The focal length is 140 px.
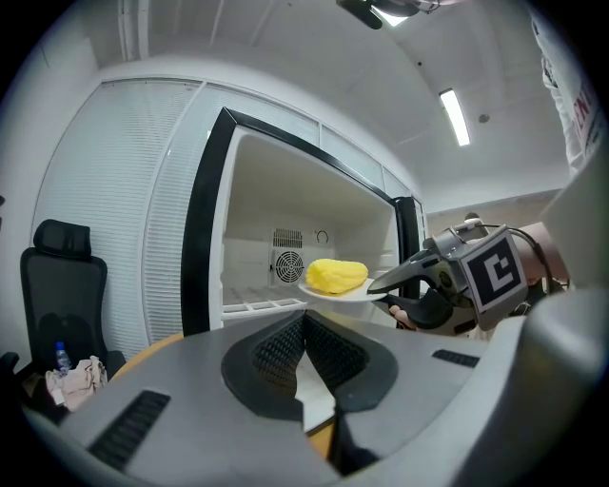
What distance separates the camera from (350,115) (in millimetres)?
1508

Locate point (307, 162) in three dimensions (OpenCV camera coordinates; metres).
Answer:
(0.005, -0.101, 0.169)

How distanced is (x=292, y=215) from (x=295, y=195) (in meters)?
0.115

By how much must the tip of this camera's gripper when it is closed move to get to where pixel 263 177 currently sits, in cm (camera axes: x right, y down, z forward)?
(-6.6, -14.4, 7.8)

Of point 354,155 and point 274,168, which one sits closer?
point 274,168

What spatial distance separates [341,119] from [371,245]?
1815 millimetres

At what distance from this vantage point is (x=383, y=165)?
177.1 centimetres

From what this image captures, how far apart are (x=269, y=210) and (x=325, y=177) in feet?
0.548

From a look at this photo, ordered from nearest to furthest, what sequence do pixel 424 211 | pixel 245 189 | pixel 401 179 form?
1. pixel 245 189
2. pixel 401 179
3. pixel 424 211

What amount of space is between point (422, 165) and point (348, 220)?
347.1 centimetres

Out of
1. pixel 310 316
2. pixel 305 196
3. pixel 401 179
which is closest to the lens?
pixel 310 316

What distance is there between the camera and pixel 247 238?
0.306 m

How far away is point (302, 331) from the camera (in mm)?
96

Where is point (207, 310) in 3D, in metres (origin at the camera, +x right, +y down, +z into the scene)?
(-0.073, 0.052, 0.090)

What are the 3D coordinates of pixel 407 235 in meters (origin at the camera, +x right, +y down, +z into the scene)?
(0.247, -0.015, 0.299)

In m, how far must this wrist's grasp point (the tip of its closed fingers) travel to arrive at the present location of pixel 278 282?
0.240

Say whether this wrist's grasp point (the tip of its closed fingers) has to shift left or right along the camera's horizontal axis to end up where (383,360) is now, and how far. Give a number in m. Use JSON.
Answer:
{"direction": "right", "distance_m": 0.026}

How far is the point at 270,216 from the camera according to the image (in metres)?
0.337

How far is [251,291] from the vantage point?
0.827 ft

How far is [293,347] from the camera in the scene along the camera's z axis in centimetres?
8.6

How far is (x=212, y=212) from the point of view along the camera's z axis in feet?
0.325

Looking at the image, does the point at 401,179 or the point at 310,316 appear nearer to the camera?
the point at 310,316

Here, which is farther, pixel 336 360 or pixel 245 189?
pixel 245 189

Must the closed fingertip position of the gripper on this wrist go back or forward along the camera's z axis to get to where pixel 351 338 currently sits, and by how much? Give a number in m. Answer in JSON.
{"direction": "back", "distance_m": 0.044}

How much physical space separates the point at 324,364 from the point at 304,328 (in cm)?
2.9

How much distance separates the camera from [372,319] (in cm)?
32.7

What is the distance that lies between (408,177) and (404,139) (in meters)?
0.749
